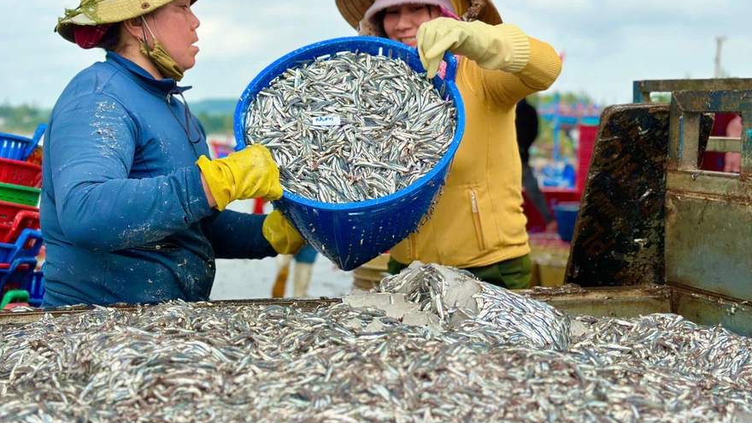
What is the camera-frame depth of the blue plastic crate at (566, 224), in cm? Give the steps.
Edge pixels: (571, 202), (564, 241)
True size across the line of sight ≈ 36.7 cm
Size in the image = √((571 − 564)² + (241 − 202)²) = 40 px
Focal length ≈ 800 px
Distance from the camera = focal length × true size / size in the image = 800 × 36.7 / 40 = 734.0 cm
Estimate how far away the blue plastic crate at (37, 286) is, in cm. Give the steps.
Edge pixels: (34, 270), (37, 307)
True size across the line of sight ≈ 16.6 cm
Size in the image = √((37 − 34)² + (307 − 270)²) = 37 px
Distance from the camera = focal length × true size / size in the image = 800 × 16.6 / 37 = 358.9 cm
